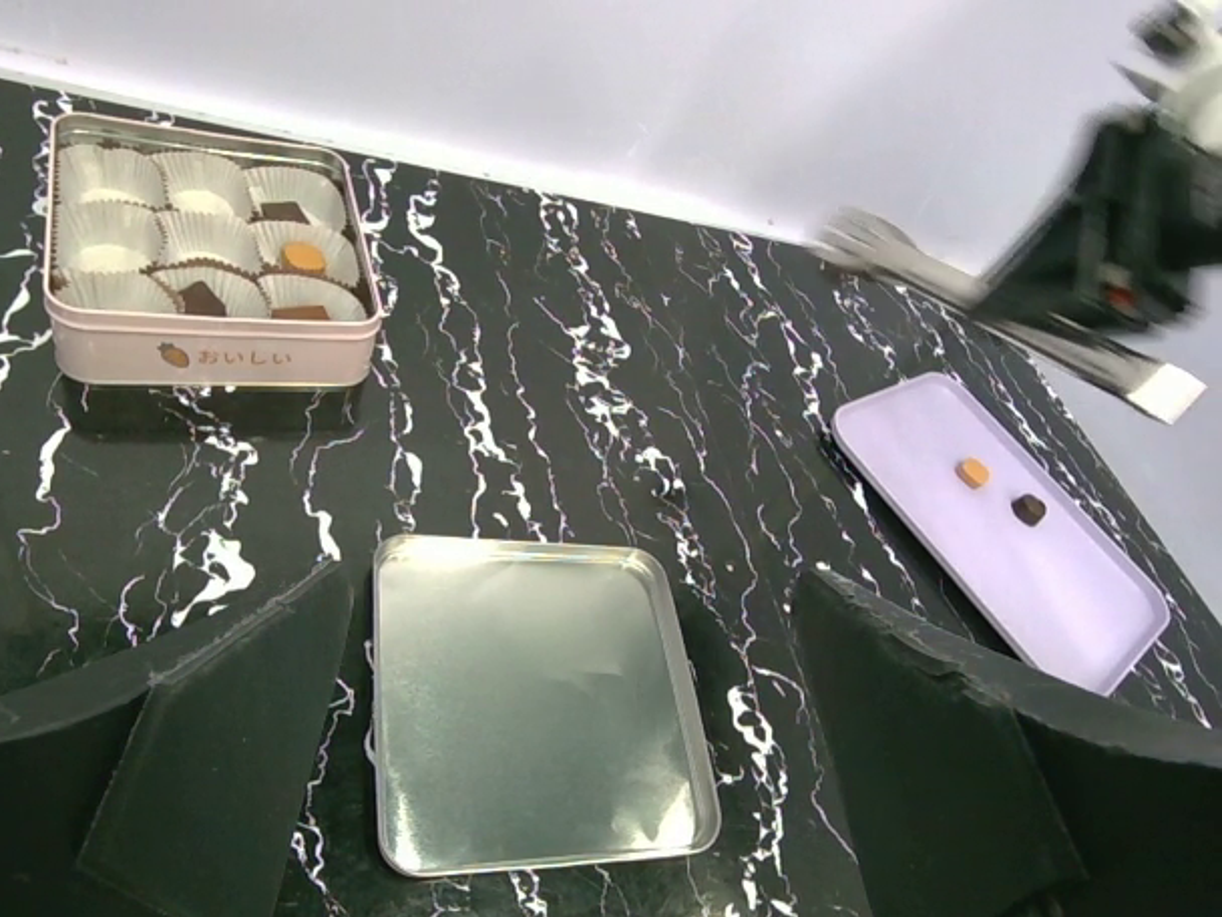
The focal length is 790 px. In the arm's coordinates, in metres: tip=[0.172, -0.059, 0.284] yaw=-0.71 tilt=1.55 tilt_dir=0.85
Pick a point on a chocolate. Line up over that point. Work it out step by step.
Chocolate: at (197, 296)
Spot straight below the gripper: (359, 893)
Error right in the picture ≈ -0.161 m
Error up in the picture ≈ 0.314 m
Picture right, in the arm's axes = (cos(yaw), sin(yaw)) = (cos(-0.71), sin(-0.71)) = (0.758, -0.652)
Picture up, in the arm's axes = (-sin(yaw), cos(yaw)) = (0.652, 0.758)
Move = error right × picture right + error up × picture up = -0.161 × (0.758, -0.652) + 0.314 × (0.652, 0.758) = (0.083, 0.343) m
Target = tip + move = (0.172, -0.059) + (0.083, 0.343) = (0.255, 0.284) m
Distance to move = √(0.083² + 0.343²) = 0.353 m
Lined up before the move (within 0.02 m)? 0.353 ≥ 0.02, so no
